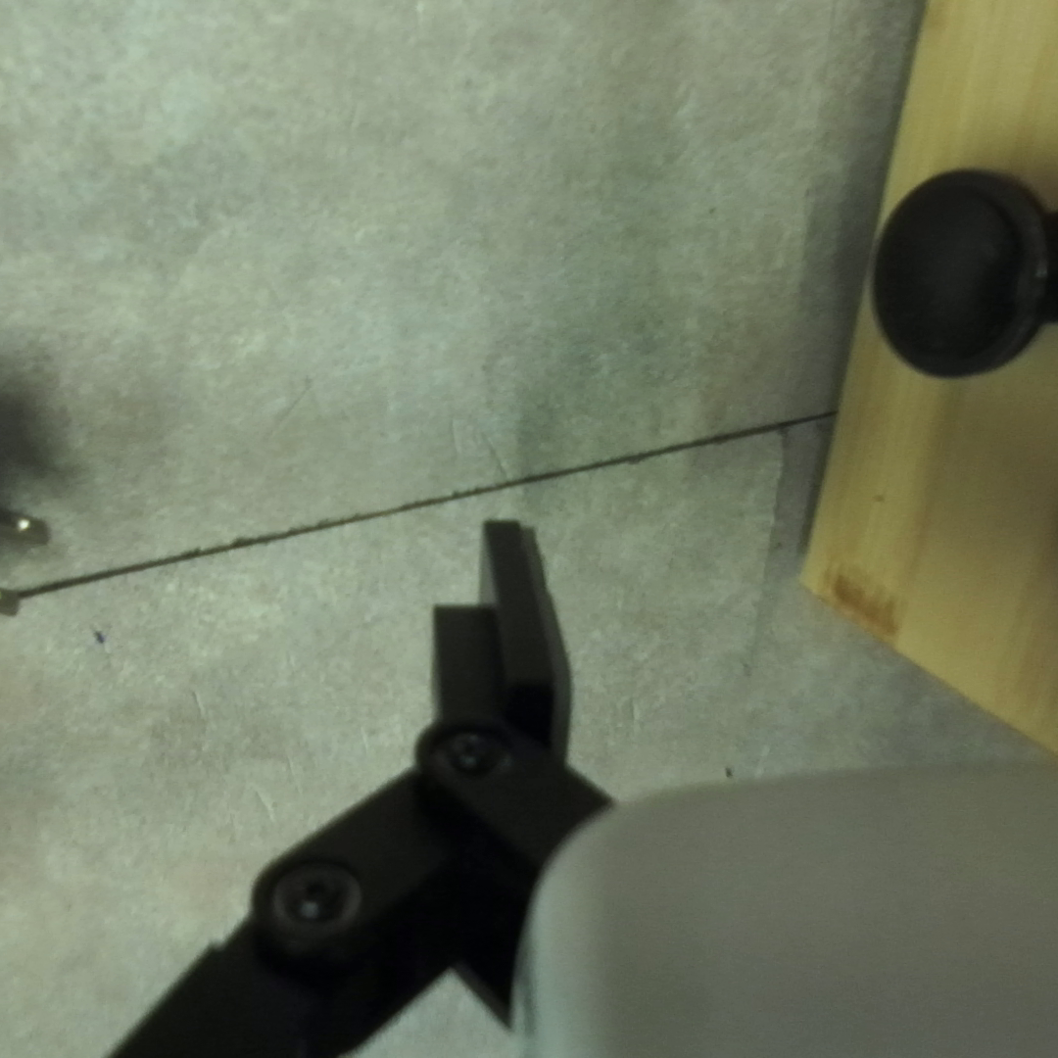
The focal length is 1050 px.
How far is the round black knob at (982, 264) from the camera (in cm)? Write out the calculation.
True size ≈ 3.0 cm
Edges: (928, 180), (1031, 340)
Apparent size = sqrt((1031 - 928)^2 + (340 - 180)^2) = 190 px
Depth = focal length * true size / apparent size = 1050 * 3.0 / 190 = 16.6 cm
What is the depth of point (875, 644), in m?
0.27
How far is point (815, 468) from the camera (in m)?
0.23
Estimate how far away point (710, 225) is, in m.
0.19
